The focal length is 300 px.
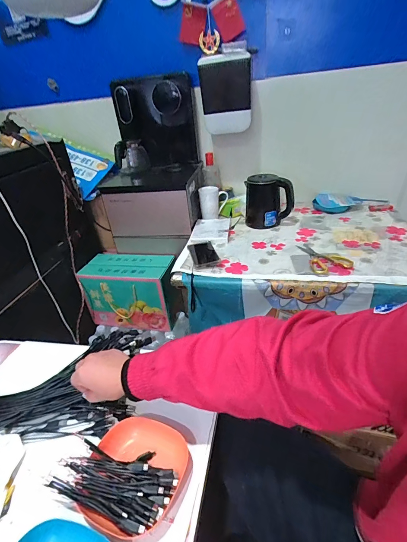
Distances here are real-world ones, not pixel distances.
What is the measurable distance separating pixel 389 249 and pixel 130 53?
1.113m

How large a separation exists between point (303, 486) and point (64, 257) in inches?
35.69

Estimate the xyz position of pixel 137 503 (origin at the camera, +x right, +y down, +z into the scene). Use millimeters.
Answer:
(-83, 293, 373)

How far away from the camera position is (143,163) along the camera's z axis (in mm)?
1130

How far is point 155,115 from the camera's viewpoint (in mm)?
1063

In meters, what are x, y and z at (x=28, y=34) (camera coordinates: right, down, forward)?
(-0.633, -0.857, 1.076)

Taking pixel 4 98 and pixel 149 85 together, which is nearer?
pixel 149 85

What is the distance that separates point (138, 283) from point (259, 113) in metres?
0.744

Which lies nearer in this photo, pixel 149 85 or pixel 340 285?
pixel 340 285

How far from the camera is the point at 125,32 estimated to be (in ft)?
3.381

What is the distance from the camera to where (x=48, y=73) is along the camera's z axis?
118.1 centimetres

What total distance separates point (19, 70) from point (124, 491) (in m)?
1.489

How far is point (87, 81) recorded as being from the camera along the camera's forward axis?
3.932ft

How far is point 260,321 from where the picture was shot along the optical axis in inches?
15.29

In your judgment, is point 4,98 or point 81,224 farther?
point 4,98

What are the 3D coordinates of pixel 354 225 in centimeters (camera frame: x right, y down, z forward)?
(51.1, -15.4, 100.4)

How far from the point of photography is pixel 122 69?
114.5 cm

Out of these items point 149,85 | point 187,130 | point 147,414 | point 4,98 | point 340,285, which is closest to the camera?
point 147,414

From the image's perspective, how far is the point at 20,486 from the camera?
434 mm

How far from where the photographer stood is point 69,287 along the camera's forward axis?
1017 millimetres

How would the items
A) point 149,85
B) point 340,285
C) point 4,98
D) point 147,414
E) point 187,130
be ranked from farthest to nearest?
1. point 4,98
2. point 187,130
3. point 149,85
4. point 340,285
5. point 147,414

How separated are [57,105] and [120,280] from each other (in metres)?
0.746

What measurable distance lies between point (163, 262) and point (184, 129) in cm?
49.8
